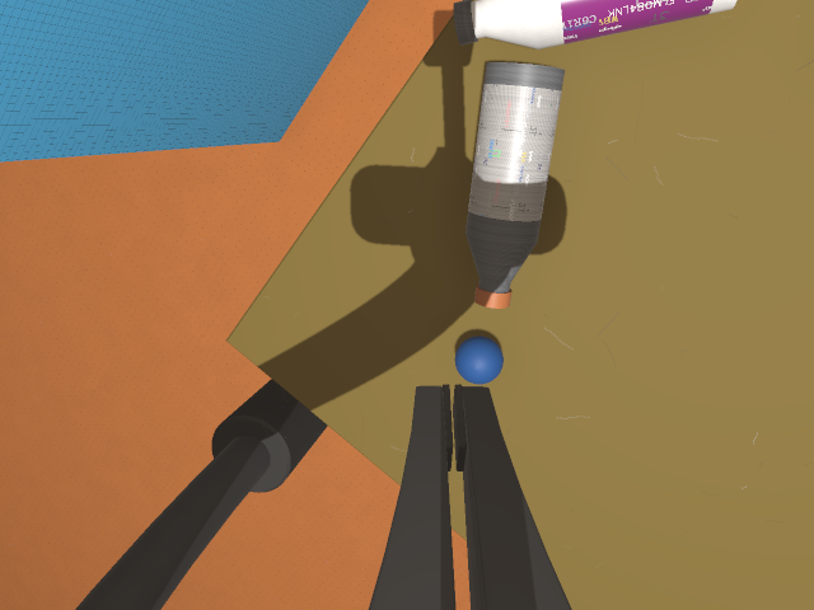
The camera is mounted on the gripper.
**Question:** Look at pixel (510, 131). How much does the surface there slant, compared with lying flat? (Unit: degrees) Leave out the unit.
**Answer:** 4

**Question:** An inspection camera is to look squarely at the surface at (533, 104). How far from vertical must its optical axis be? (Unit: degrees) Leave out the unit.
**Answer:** 23

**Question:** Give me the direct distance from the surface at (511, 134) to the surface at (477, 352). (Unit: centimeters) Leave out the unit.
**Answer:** 18.3

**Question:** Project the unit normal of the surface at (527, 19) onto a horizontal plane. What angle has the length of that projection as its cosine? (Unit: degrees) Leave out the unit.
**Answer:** 57

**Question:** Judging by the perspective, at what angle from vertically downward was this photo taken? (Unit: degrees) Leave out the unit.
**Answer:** 21

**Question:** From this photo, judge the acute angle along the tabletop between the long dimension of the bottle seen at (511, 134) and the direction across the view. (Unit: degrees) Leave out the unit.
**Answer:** 85

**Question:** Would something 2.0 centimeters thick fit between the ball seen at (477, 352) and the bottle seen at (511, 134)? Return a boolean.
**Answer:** True

